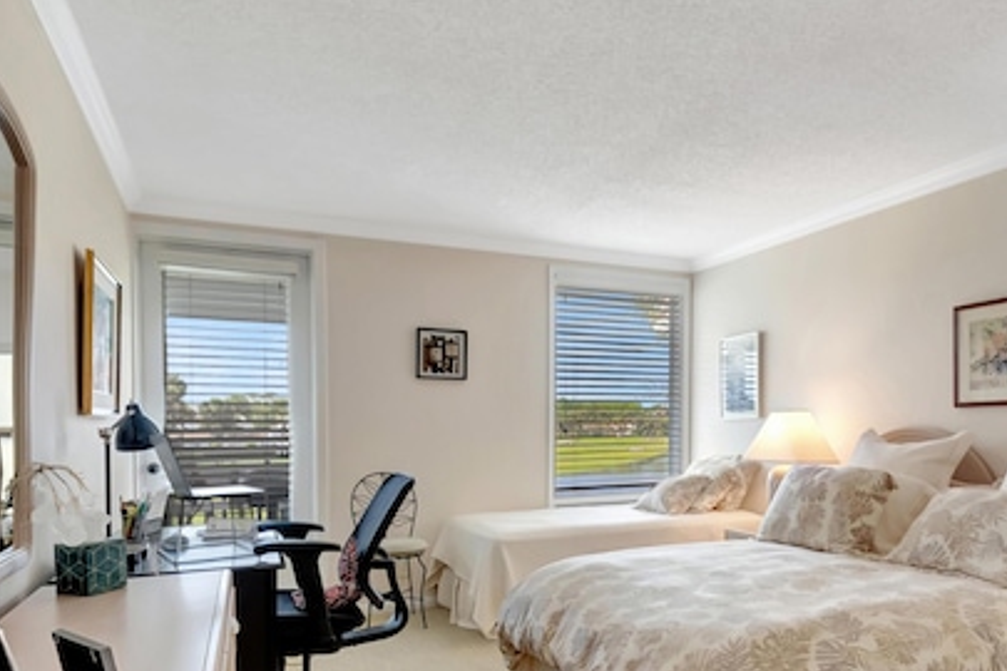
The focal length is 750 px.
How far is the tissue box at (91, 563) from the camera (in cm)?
199.7
